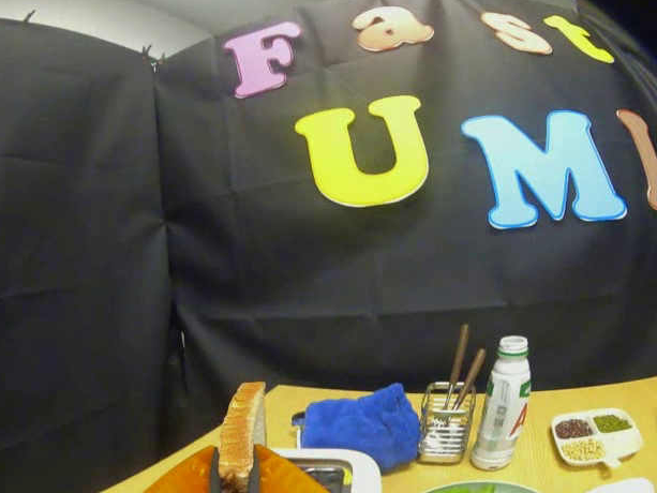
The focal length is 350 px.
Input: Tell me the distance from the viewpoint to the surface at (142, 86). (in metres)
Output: 0.974
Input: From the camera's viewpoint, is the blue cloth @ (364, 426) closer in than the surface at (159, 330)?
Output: yes
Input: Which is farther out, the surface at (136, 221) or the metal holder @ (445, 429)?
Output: surface at (136, 221)
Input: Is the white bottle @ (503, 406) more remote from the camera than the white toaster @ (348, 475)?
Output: yes
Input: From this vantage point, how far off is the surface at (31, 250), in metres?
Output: 0.570
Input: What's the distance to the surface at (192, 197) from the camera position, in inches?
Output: 39.1
